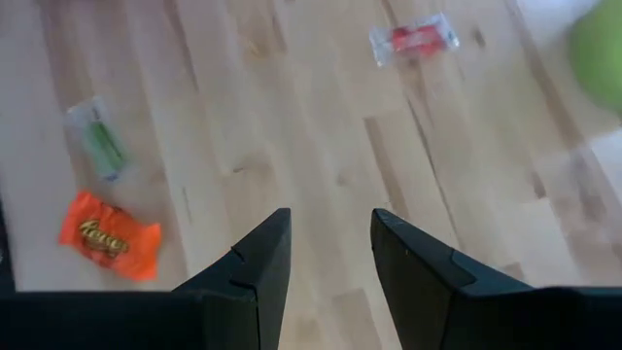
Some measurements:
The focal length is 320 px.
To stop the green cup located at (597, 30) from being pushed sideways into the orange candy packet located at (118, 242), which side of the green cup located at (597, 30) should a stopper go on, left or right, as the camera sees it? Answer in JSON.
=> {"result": "left"}
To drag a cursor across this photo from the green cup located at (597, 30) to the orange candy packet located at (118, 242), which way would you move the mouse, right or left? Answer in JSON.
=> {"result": "left"}
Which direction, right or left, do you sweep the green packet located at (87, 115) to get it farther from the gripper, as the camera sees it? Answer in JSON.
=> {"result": "left"}
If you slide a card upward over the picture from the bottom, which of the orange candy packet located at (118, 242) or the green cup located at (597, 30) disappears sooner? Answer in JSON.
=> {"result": "the orange candy packet"}
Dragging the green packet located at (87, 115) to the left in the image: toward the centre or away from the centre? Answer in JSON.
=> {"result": "away from the centre"}
